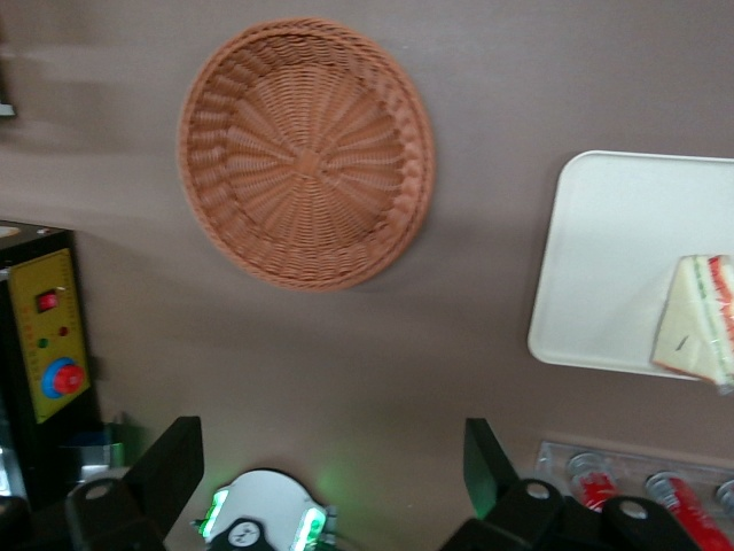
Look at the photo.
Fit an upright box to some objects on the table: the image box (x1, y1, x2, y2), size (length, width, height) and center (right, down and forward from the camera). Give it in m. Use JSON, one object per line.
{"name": "brown wicker basket", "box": [179, 18, 435, 292], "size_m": [0.282, 0.281, 0.060], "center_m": [-0.068, -0.128, 0.518]}

